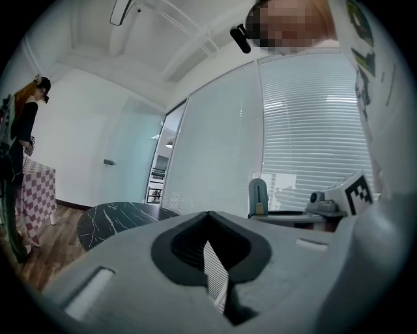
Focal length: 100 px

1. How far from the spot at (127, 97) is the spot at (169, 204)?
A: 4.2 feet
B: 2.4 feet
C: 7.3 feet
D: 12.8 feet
C: 7.3 feet
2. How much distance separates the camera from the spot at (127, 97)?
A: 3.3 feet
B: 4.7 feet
B: 4.7 feet
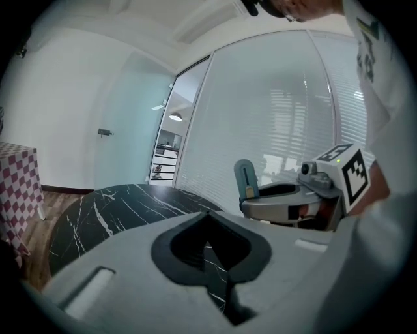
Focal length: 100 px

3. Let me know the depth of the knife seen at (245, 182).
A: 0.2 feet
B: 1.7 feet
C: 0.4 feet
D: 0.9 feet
C: 0.4 feet
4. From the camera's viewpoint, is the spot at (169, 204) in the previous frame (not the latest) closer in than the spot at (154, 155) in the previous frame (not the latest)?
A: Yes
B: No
A: Yes
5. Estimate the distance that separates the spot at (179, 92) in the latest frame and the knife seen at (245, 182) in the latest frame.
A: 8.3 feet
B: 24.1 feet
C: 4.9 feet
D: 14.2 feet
A: 8.3 feet
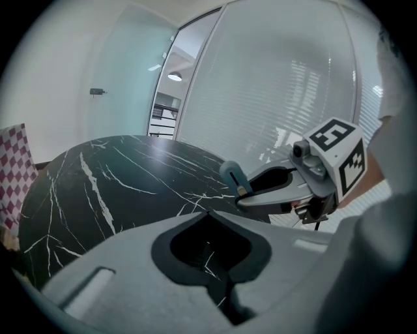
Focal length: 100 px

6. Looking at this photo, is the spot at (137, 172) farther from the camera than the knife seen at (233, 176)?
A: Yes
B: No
A: Yes
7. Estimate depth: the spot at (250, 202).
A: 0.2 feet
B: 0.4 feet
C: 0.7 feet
B: 0.4 feet
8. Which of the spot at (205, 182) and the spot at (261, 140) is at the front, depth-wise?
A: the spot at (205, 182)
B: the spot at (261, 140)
A: the spot at (205, 182)
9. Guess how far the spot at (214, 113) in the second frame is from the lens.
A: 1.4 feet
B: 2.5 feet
B: 2.5 feet
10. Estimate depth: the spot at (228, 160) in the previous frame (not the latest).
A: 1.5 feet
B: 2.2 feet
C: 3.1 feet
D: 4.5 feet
B: 2.2 feet
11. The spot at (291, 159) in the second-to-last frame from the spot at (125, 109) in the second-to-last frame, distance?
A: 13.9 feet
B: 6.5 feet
B: 6.5 feet
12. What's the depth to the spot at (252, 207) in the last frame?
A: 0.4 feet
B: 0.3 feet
A: 0.4 feet
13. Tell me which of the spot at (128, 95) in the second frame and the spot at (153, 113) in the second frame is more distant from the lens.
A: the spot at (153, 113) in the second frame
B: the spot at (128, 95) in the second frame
A: the spot at (153, 113) in the second frame
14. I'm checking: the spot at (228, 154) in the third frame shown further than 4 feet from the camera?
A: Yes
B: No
B: No
